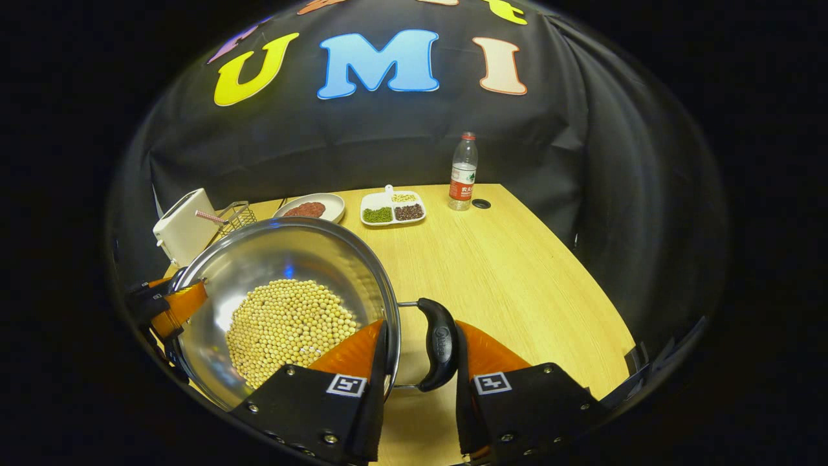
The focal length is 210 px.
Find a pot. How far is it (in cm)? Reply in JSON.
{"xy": [300, 248], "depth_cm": 21.8}
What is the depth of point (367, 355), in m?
0.089
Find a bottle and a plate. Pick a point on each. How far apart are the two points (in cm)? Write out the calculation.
Bottle: at (464, 162), depth ≈ 46.9 cm
Plate: at (375, 201), depth ≈ 55.6 cm
Difference across the image ≈ 24.9 cm
Depth difference = 55.6 - 46.9 = 8.7 cm
Total distance = √(difference across the image² + depth difference²) = √(24.9² + 8.7²) = 26.4 cm
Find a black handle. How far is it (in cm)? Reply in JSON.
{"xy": [441, 338], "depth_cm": 11.0}
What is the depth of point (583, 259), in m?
0.690
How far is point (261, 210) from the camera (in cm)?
54.7
